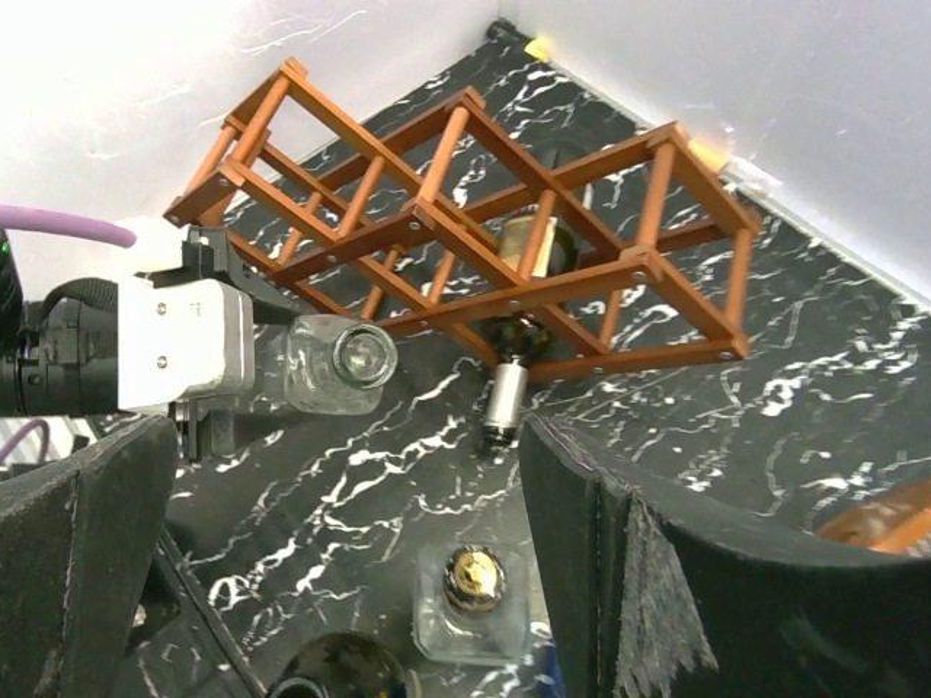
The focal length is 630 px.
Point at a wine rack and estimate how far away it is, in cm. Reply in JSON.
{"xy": [365, 243], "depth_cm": 48.6}
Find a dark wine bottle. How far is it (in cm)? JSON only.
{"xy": [344, 668], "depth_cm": 32.2}
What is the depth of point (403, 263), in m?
0.703
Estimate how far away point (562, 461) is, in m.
0.117
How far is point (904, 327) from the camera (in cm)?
60.4
